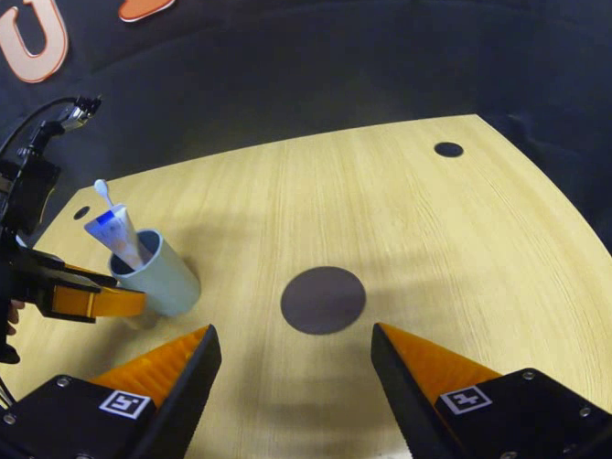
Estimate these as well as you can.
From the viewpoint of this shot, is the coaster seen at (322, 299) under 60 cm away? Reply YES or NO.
YES

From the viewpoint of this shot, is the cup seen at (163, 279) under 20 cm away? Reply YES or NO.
NO

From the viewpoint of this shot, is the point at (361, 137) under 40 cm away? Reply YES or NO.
NO

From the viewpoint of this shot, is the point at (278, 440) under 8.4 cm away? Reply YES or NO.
NO

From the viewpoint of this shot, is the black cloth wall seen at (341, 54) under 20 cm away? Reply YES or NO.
NO

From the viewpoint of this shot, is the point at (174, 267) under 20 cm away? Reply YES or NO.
NO

